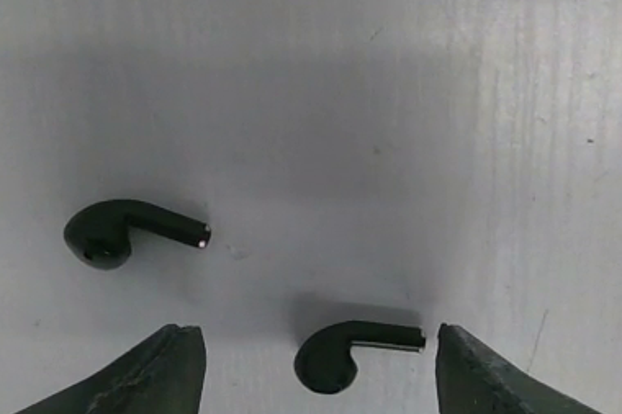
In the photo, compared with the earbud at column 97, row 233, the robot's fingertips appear lower.
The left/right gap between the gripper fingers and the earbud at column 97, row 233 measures 50 mm left.
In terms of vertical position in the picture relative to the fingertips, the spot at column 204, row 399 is further down.
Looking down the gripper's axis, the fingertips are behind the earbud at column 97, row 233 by 16 mm.
